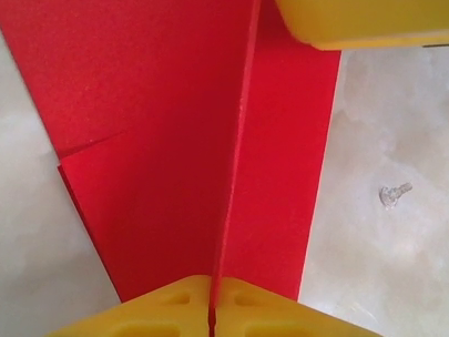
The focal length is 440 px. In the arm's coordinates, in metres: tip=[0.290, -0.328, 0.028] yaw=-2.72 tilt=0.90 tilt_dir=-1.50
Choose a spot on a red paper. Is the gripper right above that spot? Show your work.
Red paper: pixel (140, 36)
Going straight down, the gripper lands at: (191, 299)
Offset right in the picture ~ -0.019 m
Offset up in the picture ~ 0.069 m
Picture right, in the arm's axes = (cos(yaw), sin(yaw)) = (cos(-2.72), sin(-2.72)) = (-0.912, -0.409)
Picture up, in the arm's axes = (-sin(yaw), cos(yaw)) = (0.409, -0.912)
Move = offset right * picture right + offset up * picture up = -0.019 * (-0.912, -0.409) + 0.069 * (0.409, -0.912) = (0.046, -0.055) m
New position = tip + move = (0.290, -0.328) + (0.046, -0.055) = (0.336, -0.383) m
Length of the move = sqrt(0.046**2 + (-0.055)**2) = 0.072 m
Lined up (within 0.02 m)? 0.072 >= 0.02, so no
